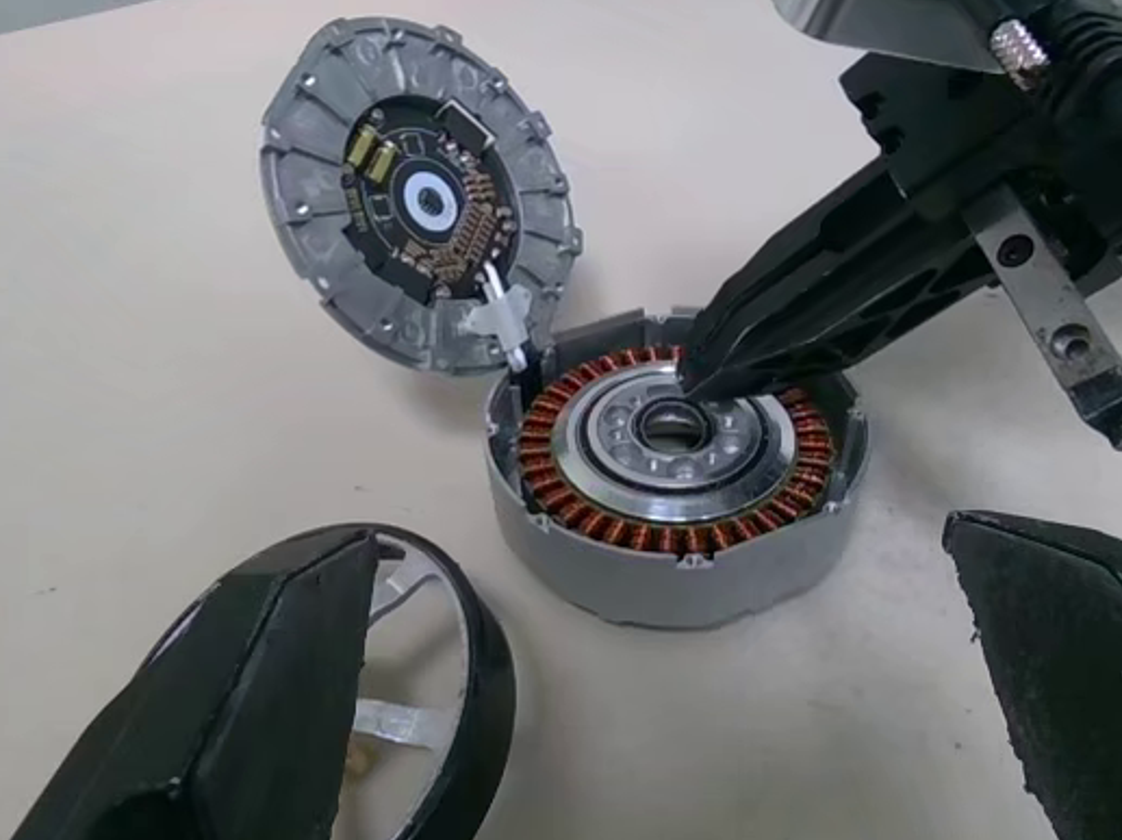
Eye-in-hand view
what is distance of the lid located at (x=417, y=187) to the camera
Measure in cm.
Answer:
21.4
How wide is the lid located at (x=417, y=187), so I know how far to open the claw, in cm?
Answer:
8.7
